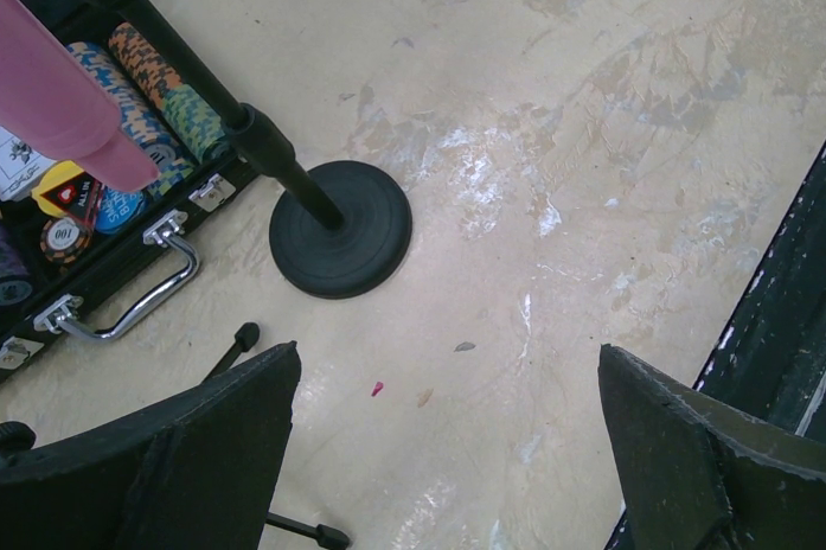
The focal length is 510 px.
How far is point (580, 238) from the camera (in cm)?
36.9
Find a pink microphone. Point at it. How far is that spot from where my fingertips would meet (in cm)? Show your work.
Where the fingertips would meet: pixel (448, 353), depth ≈ 14.8 cm
Pink microphone: pixel (33, 90), depth ≈ 15.9 cm
Ahead = object depth − fingertip depth = 15.9 − 14.8 = 1.1 cm
Right of the fingertips ≈ -13.2 cm
Down from the fingertips ≈ -8.1 cm
Distance = √(ahead² + right² + down²) = √(1.1² + (-13.2)² + (-8.1)²) = 15.5 cm
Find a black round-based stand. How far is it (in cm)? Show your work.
Position in the image: (337, 262)
Edge pixels: (287, 277), (396, 182)
Size in pixels = √((396 − 287)² + (277 − 182)²) = 145 px
Physical size ≈ 10.7 cm
Depth = focal length × physical size ÷ size in pixels = 510 × 10.7 ÷ 145 = 37.6 cm
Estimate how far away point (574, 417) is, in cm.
33.3
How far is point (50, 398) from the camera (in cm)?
37.9
